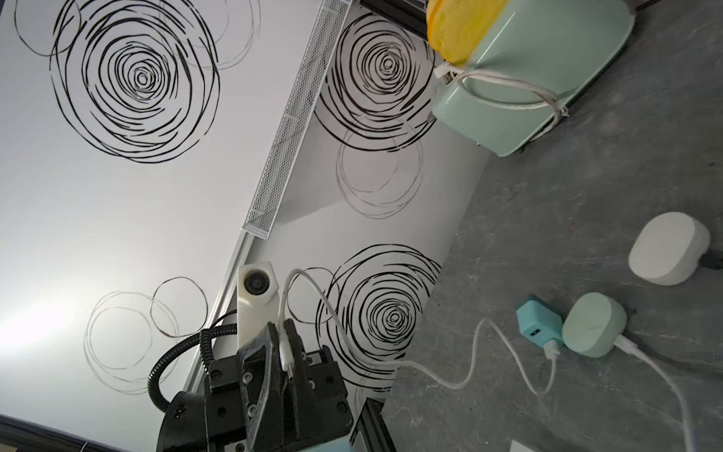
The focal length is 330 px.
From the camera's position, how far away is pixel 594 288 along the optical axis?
0.394 meters

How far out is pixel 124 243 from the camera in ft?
2.070

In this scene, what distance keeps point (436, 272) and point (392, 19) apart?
0.506 metres

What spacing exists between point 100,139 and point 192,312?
0.361 meters

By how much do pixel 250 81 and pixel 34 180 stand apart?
449mm

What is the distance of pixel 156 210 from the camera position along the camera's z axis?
638mm

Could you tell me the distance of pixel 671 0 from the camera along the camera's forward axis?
1.626ft

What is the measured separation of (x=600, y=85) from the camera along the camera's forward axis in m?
0.543

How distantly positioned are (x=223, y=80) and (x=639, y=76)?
26.20 inches

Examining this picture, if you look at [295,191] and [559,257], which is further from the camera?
[295,191]

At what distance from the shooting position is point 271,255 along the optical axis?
70.5cm

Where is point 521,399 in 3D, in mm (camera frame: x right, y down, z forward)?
(181, 185, 397)

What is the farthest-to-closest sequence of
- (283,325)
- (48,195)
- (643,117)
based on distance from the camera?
(48,195) → (643,117) → (283,325)

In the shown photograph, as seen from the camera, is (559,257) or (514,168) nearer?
(559,257)

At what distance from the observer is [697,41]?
0.432m

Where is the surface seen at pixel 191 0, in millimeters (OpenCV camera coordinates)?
(-324, -397, 614)

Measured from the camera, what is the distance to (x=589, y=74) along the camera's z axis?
1.635ft
